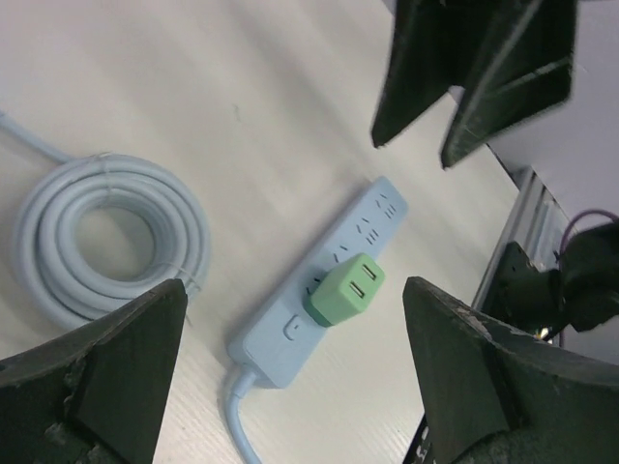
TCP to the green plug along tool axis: 56 mm
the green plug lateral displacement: Right by 28 mm
